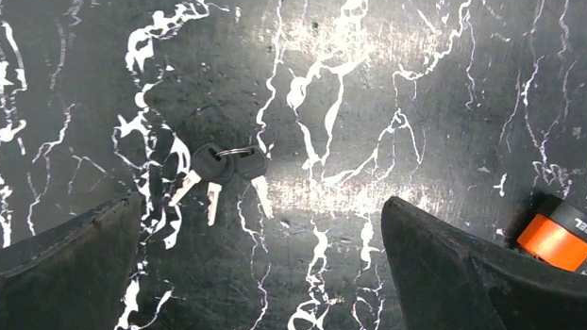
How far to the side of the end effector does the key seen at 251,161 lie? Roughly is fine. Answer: Maybe 7mm to the left.
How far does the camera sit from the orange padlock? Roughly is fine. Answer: Roughly 271mm from the viewpoint.
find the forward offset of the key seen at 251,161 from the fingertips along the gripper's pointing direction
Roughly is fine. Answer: Around 90mm forward.
